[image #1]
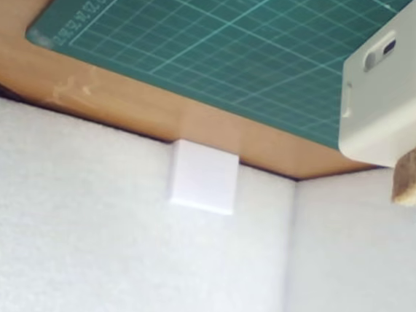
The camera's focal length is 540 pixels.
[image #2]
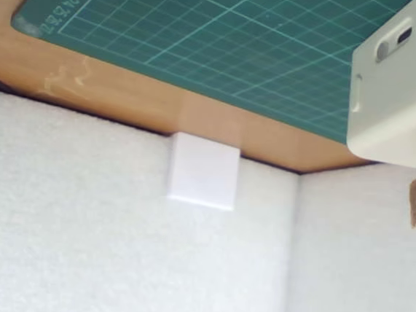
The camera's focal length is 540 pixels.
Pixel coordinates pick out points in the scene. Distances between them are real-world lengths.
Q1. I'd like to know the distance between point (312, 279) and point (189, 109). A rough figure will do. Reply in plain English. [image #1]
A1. A string stretched from point (312, 279) to point (189, 109) would measure 23 cm.

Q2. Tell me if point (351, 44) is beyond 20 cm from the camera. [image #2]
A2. Yes

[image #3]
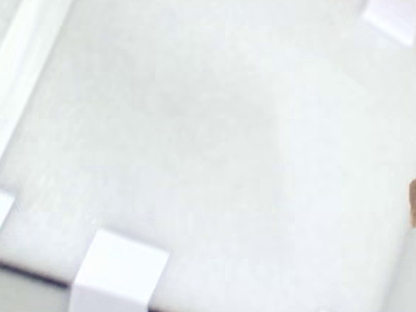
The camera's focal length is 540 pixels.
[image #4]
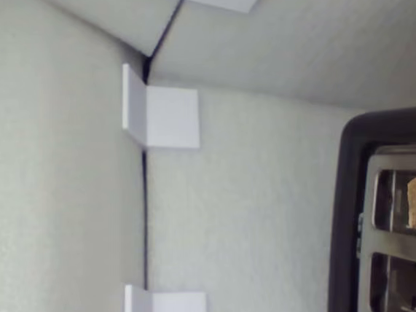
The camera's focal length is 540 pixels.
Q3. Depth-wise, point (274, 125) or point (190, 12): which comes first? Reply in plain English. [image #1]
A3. Weighing point (274, 125) against point (190, 12) for camera distance, the nearer is point (190, 12).

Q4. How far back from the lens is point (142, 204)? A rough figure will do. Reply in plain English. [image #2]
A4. In camera coordinates, point (142, 204) has a depth of 49 cm.

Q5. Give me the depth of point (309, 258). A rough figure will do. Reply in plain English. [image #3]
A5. The camera sees point (309, 258) at a depth of 56 cm.

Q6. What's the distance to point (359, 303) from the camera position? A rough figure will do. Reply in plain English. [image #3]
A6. The picture puts point (359, 303) at a depth of 58 cm.

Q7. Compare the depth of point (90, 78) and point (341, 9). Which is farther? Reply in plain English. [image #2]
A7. Given point (90, 78) and point (341, 9), the farther one from the lens is point (90, 78).

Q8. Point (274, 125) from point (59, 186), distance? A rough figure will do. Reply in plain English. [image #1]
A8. The actual distance between point (274, 125) and point (59, 186) is close to 20 cm.

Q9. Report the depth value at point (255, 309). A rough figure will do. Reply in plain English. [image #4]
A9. The camera is separated from point (255, 309) by 55 cm.

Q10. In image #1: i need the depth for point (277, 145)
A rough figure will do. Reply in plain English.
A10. As far as I can tell, point (277, 145) is 50 cm from the camera.

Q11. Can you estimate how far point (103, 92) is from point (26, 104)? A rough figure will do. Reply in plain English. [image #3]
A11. The 3D distance between point (26, 104) and point (103, 92) comes to 6 cm.

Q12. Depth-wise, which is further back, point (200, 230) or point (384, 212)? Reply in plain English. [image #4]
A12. Between point (200, 230) and point (384, 212), the more distant from the lens is point (200, 230).

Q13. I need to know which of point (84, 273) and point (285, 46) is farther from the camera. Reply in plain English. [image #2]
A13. Between point (285, 46) and point (84, 273), the one that lies farther from the camera is point (84, 273).

